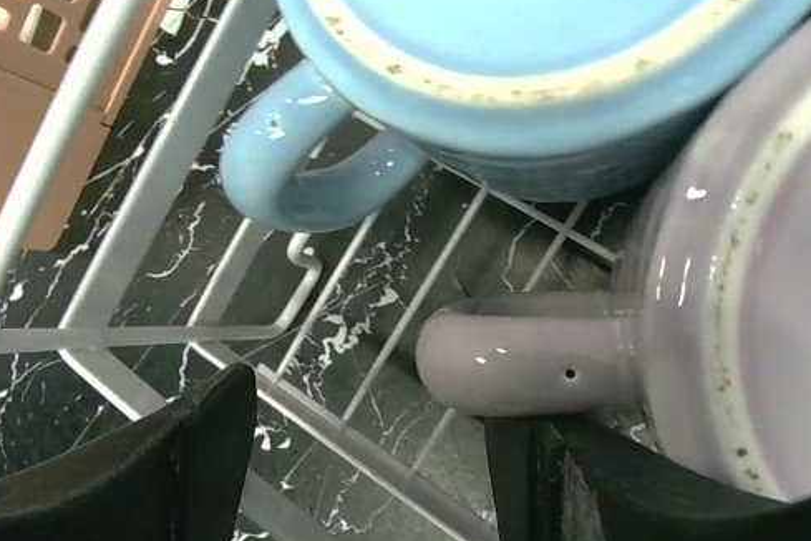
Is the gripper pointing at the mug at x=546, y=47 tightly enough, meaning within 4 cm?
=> no
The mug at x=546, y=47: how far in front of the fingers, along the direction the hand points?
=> roughly 0.014 m
